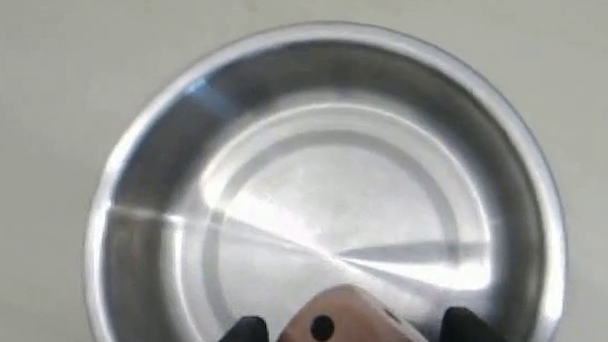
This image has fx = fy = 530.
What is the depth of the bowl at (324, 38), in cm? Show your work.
True size ≈ 18.9 cm
Edge pixels: (88, 231), (551, 177)
Size in pixels = √((551 - 88)² + (231 - 177)²) = 466 px
Distance from the camera = focal length × true size / size in pixels = 530 × 18.9 / 466 = 21.5 cm
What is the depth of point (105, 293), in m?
0.227
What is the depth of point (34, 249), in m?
0.255
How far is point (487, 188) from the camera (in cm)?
22.8
